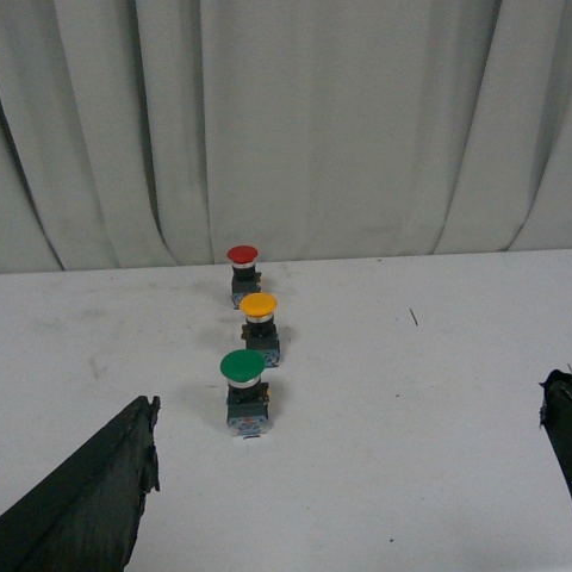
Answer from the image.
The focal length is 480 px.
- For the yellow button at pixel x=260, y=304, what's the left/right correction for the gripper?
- The side offset from the fingertips to the yellow button at pixel x=260, y=304 works out to 0.041 meters left.
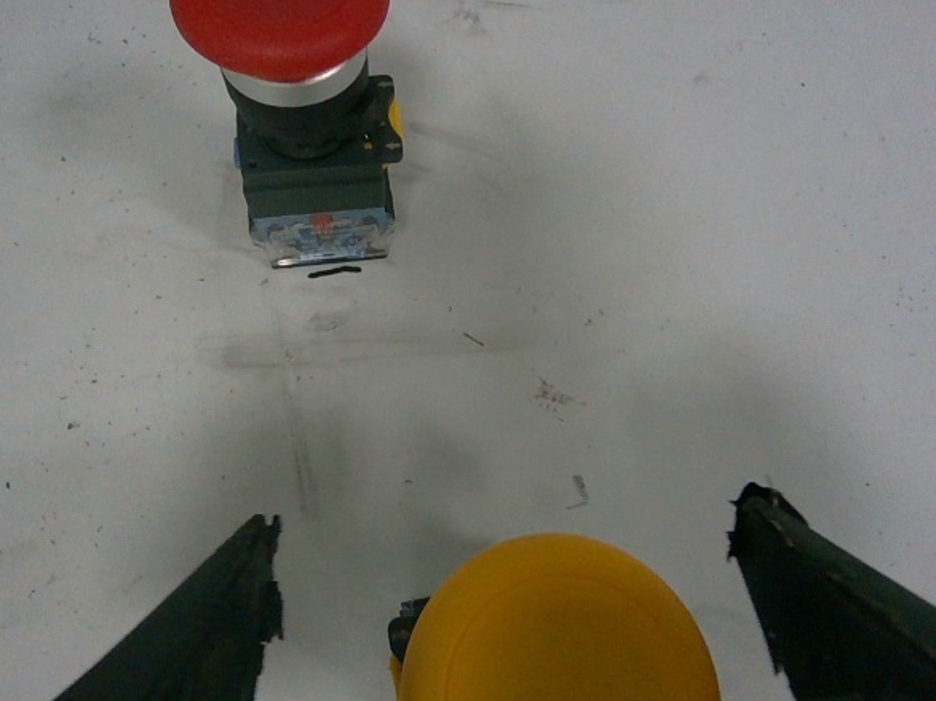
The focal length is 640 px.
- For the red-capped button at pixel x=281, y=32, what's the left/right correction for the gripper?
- The side offset from the fingertips to the red-capped button at pixel x=281, y=32 works out to 0.033 meters left.
